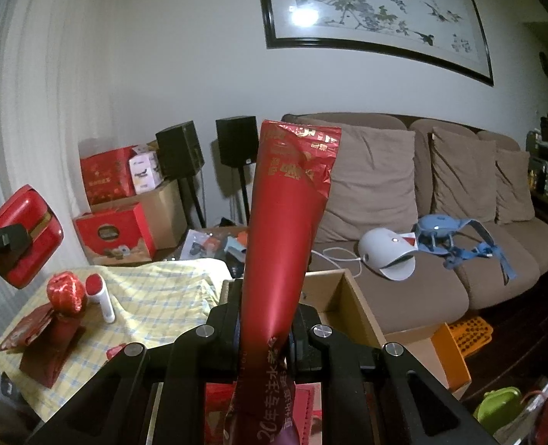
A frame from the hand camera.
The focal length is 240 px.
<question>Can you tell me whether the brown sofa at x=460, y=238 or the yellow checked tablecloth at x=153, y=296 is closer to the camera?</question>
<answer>yellow checked tablecloth</answer>
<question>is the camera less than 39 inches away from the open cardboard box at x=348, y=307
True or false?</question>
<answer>True.</answer>
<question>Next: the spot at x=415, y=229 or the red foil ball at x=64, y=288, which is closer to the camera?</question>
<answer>red foil ball at x=64, y=288</answer>
